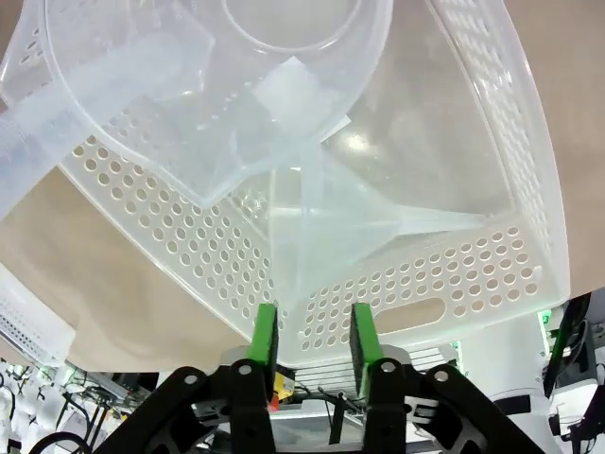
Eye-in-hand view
What is the true 3D distance from the spot at (512, 267) to the funnel at (340, 227)?
1) 7.9 cm
2) 3.2 cm
3) 12.4 cm
4) 5.0 cm
3) 12.4 cm
Which has the larger distance to the camera, the spot at (67, 370) or the funnel at (340, 227)?
1) the funnel at (340, 227)
2) the spot at (67, 370)
2) the spot at (67, 370)
How much is the distance from the spot at (204, 233) to the spot at (372, 73)?
1) 29.9 cm
2) 14.9 cm
3) 59.9 cm
4) 120.1 cm
2) 14.9 cm
Determine whether the spot at (535, 202) or the spot at (508, 30) is closer to the camera.
1) the spot at (535, 202)
2) the spot at (508, 30)
2) the spot at (508, 30)
how far away is the spot at (587, 286) from the spot at (508, 30)
1) 28.3 cm
2) 18.5 cm
3) 12.1 cm
1) 28.3 cm
Which sits further from the lens, the spot at (204, 233) or the spot at (372, 73)?
1) the spot at (372, 73)
2) the spot at (204, 233)
2) the spot at (204, 233)
